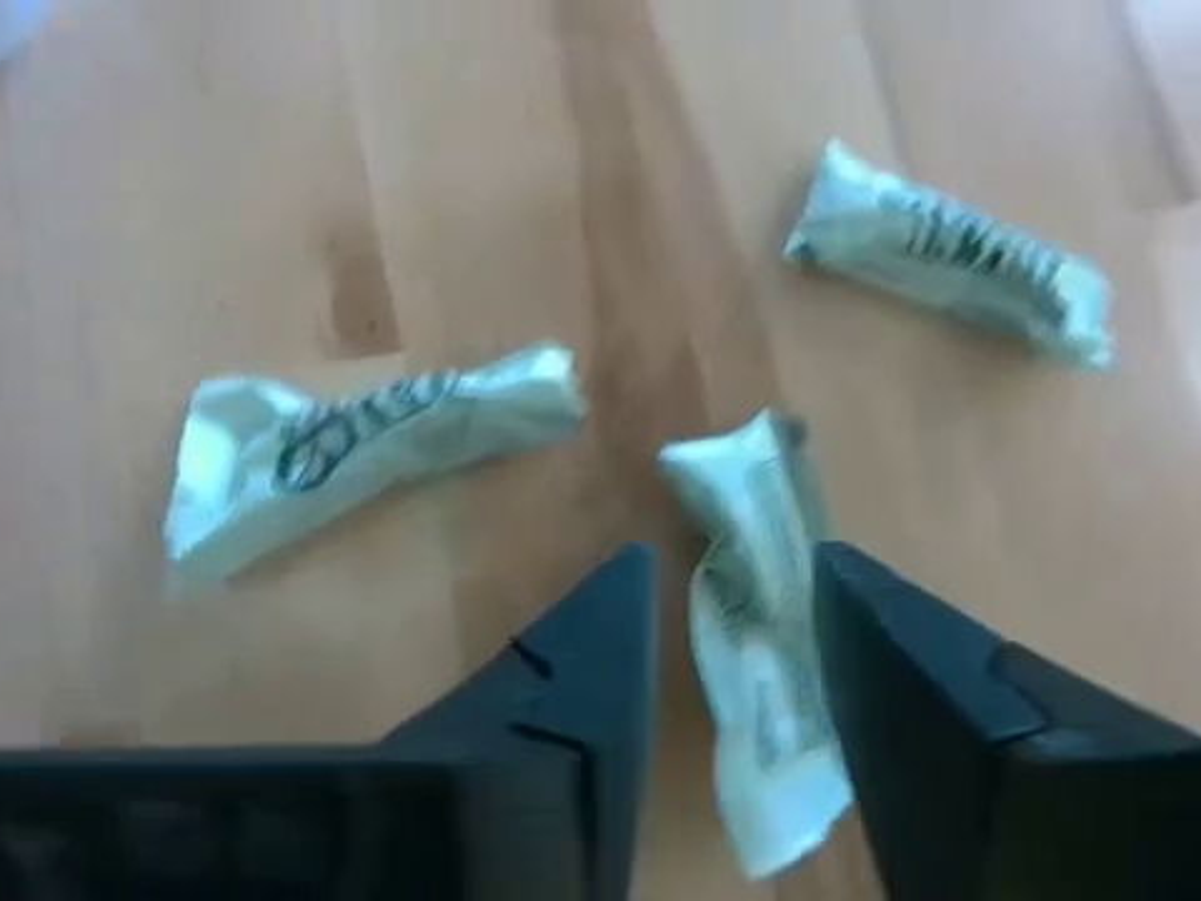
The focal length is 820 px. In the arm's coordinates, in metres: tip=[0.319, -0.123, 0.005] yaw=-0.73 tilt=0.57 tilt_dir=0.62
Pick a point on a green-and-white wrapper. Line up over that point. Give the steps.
Green-and-white wrapper: at (739, 474)
Spot straight below the gripper: (745, 588)
Offset right in the image ~ -0.001 m
Offset up in the image ~ 0.016 m
Image right, in the arm's axes = (cos(yaw), sin(yaw)) = (cos(-0.73), sin(-0.73)) = (0.745, -0.667)
Image up, in the arm's axes = (-sin(yaw), cos(yaw)) = (0.667, 0.745)
Move = offset right * image right + offset up * image up = -0.001 * (0.745, -0.667) + 0.016 * (0.667, 0.745) = (0.010, 0.013) m
Target = tip + move = (0.319, -0.123) + (0.010, 0.013) = (0.329, -0.110) m
Distance to move = sqrt(0.010**2 + 0.013**2) = 0.016 m
Lined up already (within 0.02 m)? 0.016 < 0.02, so yes
